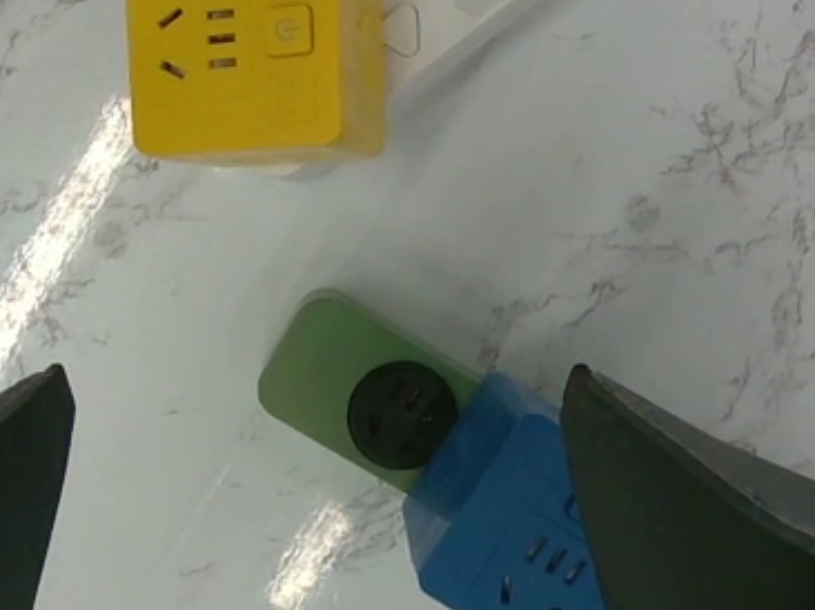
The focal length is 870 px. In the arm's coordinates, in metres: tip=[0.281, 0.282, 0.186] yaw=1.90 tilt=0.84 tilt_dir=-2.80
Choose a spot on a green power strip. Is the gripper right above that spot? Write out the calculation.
Green power strip: at (312, 368)
Where the gripper would land: (325, 325)
Gap right in the image ≈ -0.005 m
Gap up in the image ≈ -0.014 m
Image right, in the arm's axes = (cos(yaw), sin(yaw)) = (cos(1.90), sin(1.90)) = (-0.323, 0.946)
Image up, in the arm's axes = (-sin(yaw), cos(yaw)) = (-0.946, -0.323)
Move = gap right * image right + gap up * image up = -0.005 * (-0.323, 0.946) + (-0.014) * (-0.946, -0.323) = (0.015, 0.000) m
Goal = tip + move = (0.281, 0.282) + (0.015, 0.000) = (0.296, 0.282) m
Distance to move = sqrt(0.015^2 + 0.000^2) = 0.015 m
Lined up (within 0.02 m)? 0.015 < 0.02, so yes
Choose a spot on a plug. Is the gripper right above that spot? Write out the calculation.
Plug: at (519, 539)
Where the gripper would land: (325, 325)
Gap right in the image ≈ 0.053 m
Gap up in the image ≈ -0.053 m
Image right, in the arm's axes = (cos(yaw), sin(yaw)) = (cos(1.90), sin(1.90)) = (-0.323, 0.946)
Image up, in the arm's axes = (-sin(yaw), cos(yaw)) = (-0.946, -0.323)
Move = gap right * image right + gap up * image up = 0.053 * (-0.323, 0.946) + (-0.053) * (-0.946, -0.323) = (0.033, 0.067) m
Goal = tip + move = (0.281, 0.282) + (0.033, 0.067) = (0.314, 0.349) m
Distance to move = sqrt(0.033^2 + 0.067^2) = 0.075 m
Lined up (within 0.02 m)? 0.075 >= 0.02, so no
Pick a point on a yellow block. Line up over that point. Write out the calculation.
Yellow block: at (257, 38)
Where the gripper would land: (325, 325)
Gap right in the image ≈ -0.016 m
Gap up in the image ≈ 0.079 m
Image right, in the arm's axes = (cos(yaw), sin(yaw)) = (cos(1.90), sin(1.90)) = (-0.323, 0.946)
Image up, in the arm's axes = (-sin(yaw), cos(yaw)) = (-0.946, -0.323)
Move = gap right * image right + gap up * image up = -0.016 * (-0.323, 0.946) + 0.079 * (-0.946, -0.323) = (-0.070, -0.041) m
Goal = tip + move = (0.281, 0.282) + (-0.070, -0.041) = (0.211, 0.241) m
Distance to move = sqrt((-0.070)^2 + (-0.041)^2) = 0.081 m
Lined up already (within 0.02 m)? 0.081 >= 0.02, so no
